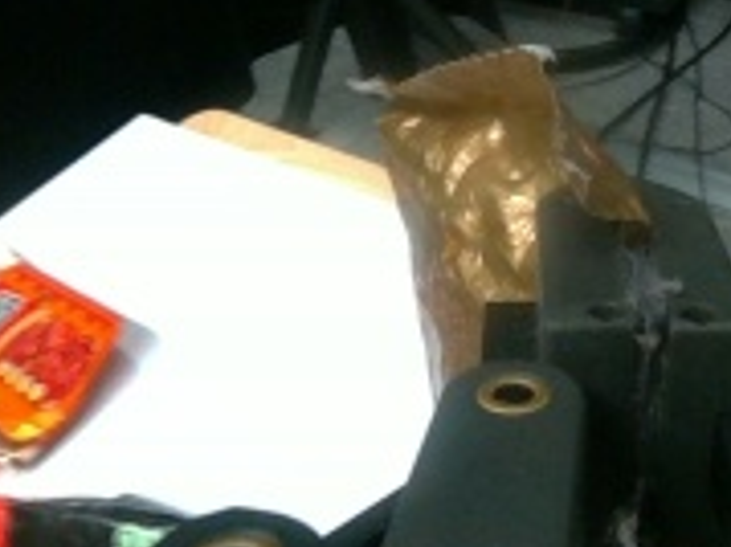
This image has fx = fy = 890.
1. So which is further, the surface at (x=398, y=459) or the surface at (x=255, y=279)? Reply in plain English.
The farther one is the surface at (x=255, y=279).
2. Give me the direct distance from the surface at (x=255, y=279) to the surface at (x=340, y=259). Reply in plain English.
5.2 cm
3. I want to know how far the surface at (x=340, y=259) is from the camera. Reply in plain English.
Estimated at 53.2 cm.
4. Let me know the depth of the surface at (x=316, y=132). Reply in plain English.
Approximately 174.7 cm.
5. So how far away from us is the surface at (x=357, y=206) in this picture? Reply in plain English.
56.2 cm.
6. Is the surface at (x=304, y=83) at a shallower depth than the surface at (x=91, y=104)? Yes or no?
No.
